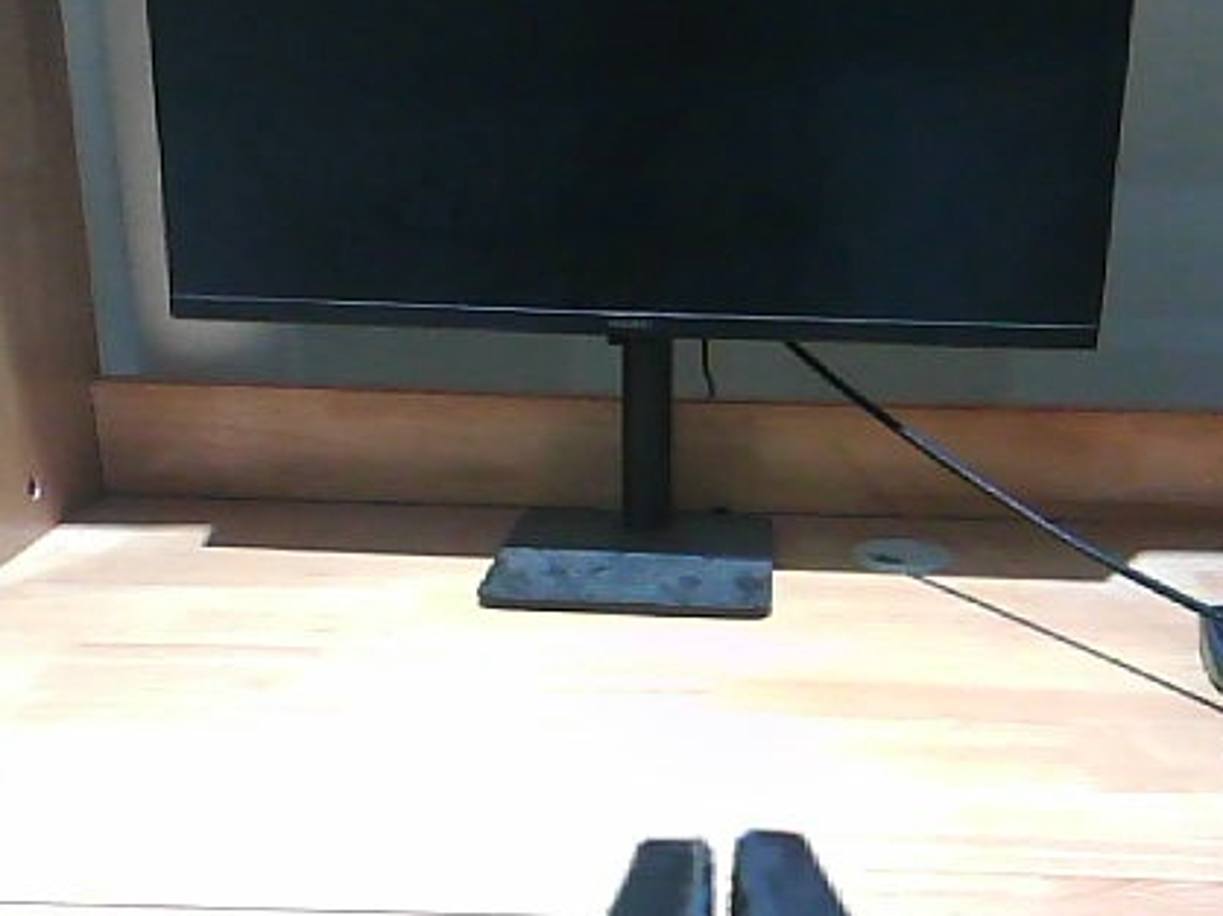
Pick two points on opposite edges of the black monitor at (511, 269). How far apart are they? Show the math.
Physical size ~ 52.9 cm
Opposite edges: (168, 269), (1104, 269)
Size in the image = 1104 - 168 = 936 px
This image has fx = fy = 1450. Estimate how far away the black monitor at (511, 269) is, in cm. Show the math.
Depth = focal length * physical size / size in the image = 1450 * 52.9 / 936 = 81.9 cm
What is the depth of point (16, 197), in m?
0.867
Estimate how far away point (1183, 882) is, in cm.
57.9
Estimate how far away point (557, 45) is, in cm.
79.2
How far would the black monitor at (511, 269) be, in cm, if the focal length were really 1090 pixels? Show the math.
Depth = focal length * physical size / size in the image = 1090 * 52.9 / 936 = 61.6 cm
